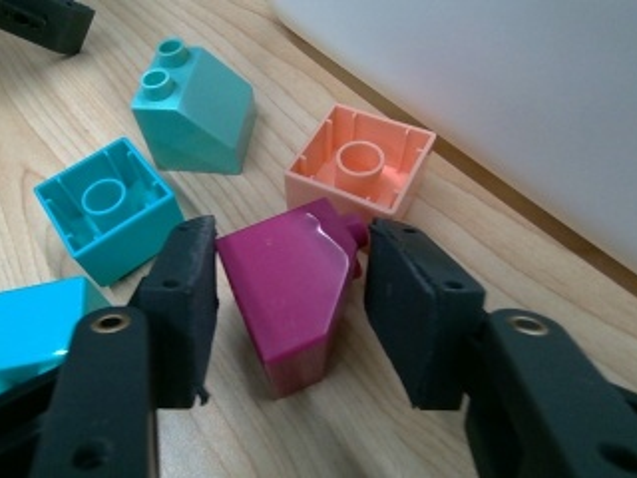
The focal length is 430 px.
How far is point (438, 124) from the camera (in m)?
0.13
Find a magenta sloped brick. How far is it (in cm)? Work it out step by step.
Position in the image: (289, 289)
Opposite edges: (282, 214), (332, 340)
Size in the image = √((332 − 282)² + (340 − 214)²) = 136 px
Actual size ≈ 2.7 cm
Distance = focal length × actual size / size in the image = 430 × 2.7 / 136 = 8.5 cm
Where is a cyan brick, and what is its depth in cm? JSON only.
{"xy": [16, 329], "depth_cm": 9.3}
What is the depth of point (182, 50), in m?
0.14
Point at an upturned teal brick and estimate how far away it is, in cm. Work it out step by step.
Position in the image: (106, 214)
Opposite edges: (81, 161), (146, 259)
Size in the image = √((146 − 81)² + (259 − 161)²) = 118 px
Actual size ≈ 3.5 cm
Distance = focal length × actual size / size in the image = 430 × 3.5 / 118 = 12.8 cm
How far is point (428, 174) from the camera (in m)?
0.14
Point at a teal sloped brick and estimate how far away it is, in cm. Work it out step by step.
Position in the image: (196, 98)
Opposite edges: (176, 171), (210, 52)
Size in the image = √((210 − 176)² + (171 − 52)²) = 124 px
Actual size ≈ 4.2 cm
Distance = focal length × actual size / size in the image = 430 × 4.2 / 124 = 14.6 cm
